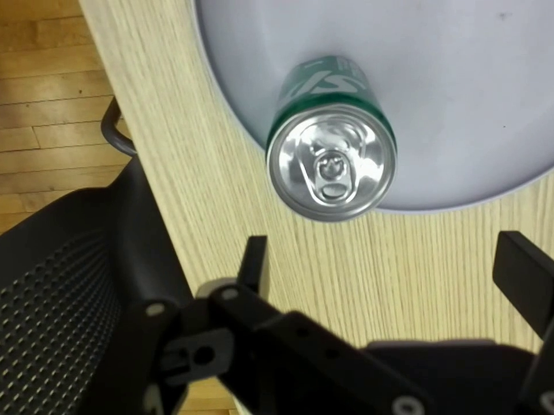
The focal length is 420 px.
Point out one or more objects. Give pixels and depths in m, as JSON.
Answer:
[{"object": "black chair", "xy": [63, 247], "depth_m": 0.422}, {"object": "round grey plate", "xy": [477, 104], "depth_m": 0.256}]

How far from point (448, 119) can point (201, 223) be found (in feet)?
0.616

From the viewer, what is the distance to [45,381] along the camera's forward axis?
0.460 metres

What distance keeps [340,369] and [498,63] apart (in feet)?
0.773

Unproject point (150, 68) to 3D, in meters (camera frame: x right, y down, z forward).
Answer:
(-0.079, -0.088, 0.269)

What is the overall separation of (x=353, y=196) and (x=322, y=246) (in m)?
0.142

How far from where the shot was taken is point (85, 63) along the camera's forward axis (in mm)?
1005

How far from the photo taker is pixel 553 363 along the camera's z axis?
2.95 inches

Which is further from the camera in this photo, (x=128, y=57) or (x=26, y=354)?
(x=26, y=354)

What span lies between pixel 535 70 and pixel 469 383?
232mm

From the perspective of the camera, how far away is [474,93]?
253 mm

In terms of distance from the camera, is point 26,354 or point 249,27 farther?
point 26,354

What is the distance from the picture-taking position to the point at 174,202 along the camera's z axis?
31.2 centimetres

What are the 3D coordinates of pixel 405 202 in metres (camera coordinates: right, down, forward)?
(0.089, -0.003, 0.284)

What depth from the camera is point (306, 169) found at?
0.175 meters

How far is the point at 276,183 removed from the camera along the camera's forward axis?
0.178m

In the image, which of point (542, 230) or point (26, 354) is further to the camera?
point (26, 354)

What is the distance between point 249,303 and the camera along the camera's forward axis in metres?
0.110
